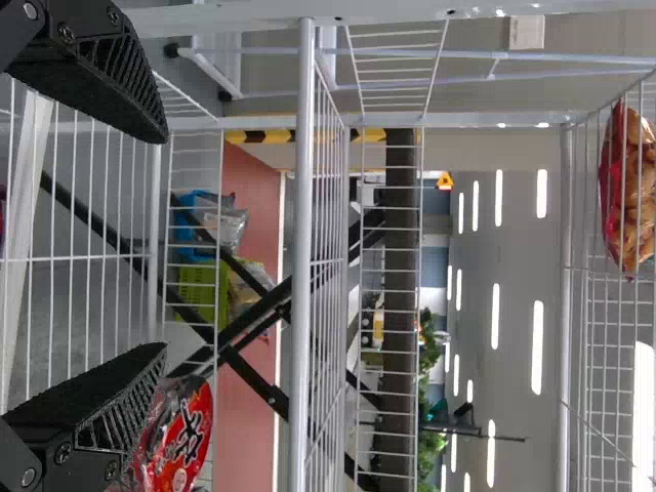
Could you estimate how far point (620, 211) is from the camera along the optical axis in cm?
35.9

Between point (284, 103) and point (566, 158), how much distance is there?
50.64 inches

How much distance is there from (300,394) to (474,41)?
5.122 ft

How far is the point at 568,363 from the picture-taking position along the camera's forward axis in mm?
489

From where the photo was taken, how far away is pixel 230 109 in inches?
64.81

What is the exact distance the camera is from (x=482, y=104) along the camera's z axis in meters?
1.46

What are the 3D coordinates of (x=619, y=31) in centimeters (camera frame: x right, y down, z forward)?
(101.2, -73.1, 138.1)

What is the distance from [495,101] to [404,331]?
1.24m

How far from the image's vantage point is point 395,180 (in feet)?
1.69

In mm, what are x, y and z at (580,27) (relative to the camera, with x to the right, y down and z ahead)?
(893, -759, 1405)

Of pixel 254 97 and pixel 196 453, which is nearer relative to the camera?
pixel 196 453

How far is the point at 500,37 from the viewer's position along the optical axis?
144.7 cm

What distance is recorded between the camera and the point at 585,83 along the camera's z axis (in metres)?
1.40

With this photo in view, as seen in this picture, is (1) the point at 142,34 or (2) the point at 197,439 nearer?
(1) the point at 142,34

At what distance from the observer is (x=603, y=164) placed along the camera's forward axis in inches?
15.61

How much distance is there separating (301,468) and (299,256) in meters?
0.14

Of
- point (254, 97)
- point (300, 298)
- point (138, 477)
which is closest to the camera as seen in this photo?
point (300, 298)

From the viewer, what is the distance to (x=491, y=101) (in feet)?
4.76

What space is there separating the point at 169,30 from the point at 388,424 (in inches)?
19.38

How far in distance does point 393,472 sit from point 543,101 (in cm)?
138.8

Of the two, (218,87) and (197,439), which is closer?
(197,439)

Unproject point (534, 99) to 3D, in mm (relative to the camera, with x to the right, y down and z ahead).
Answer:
(739, -508, 1425)

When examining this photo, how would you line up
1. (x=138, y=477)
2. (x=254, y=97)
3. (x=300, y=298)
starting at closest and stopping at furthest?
(x=300, y=298)
(x=138, y=477)
(x=254, y=97)
